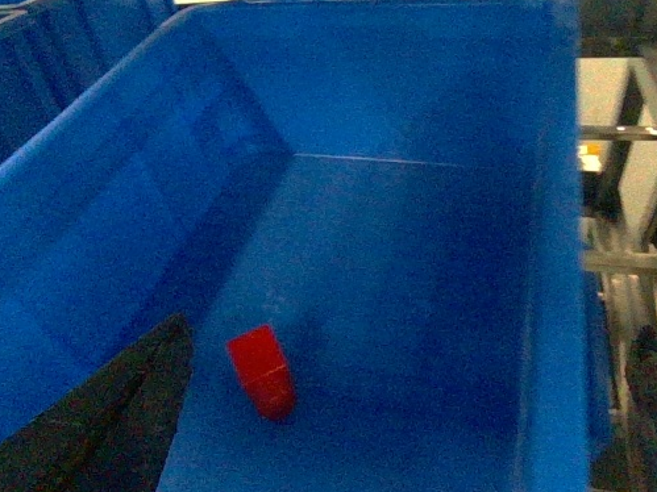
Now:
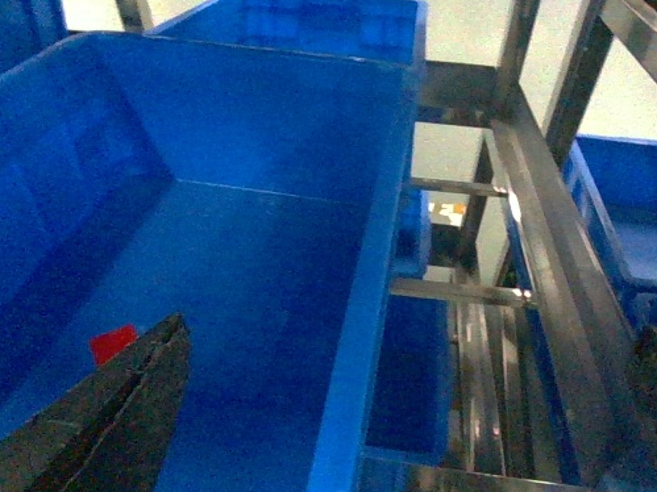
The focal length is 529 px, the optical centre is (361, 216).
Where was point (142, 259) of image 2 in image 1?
[270, 246]
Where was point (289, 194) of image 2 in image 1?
[417, 161]
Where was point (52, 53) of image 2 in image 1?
[159, 35]
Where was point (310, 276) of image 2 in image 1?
[451, 258]
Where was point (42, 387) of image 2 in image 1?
[187, 389]
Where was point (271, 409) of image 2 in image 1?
[425, 419]
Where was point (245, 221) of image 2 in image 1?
[373, 196]
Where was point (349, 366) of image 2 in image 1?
[558, 435]
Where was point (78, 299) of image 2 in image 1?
[211, 292]
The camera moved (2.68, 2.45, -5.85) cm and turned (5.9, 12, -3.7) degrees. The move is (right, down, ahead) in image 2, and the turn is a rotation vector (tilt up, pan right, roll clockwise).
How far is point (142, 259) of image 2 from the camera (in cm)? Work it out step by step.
Match in image 1: (270, 246)
Lens distortion: small
Corrected for the turn = (270, 246) rotated by (-5.9, -12, 3.7) degrees = (144, 295)
Disparity in y = 295 − 259 = 36 px
Pixels from centre = 295 − 216 = 79 px
Depth = (focal length × move down − pixels from centre × move ahead) ÷ disparity = (529 × 2.45 − 79 × (-5.85)) ÷ 36 = (1296.05 − (-462.15)) ÷ 36 = 1758.2 ÷ 36 = 48.8 cm
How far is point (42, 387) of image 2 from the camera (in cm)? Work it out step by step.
Match in image 1: (187, 389)
Lens distortion: small
Corrected for the turn = (187, 389) rotated by (-5.9, -12, 3.7) degrees = (27, 456)
Disparity in y = 456 − 387 = 69 px
Pixels from centre = 456 − 216 = 240 px
Depth = (focal length × move down − pixels from centre × move ahead) ÷ disparity = (529 × 2.45 − 240 × (-5.85)) ÷ 69 = (1296.05 − (-1404)) ÷ 69 = 2700.05 ÷ 69 = 39.1 cm
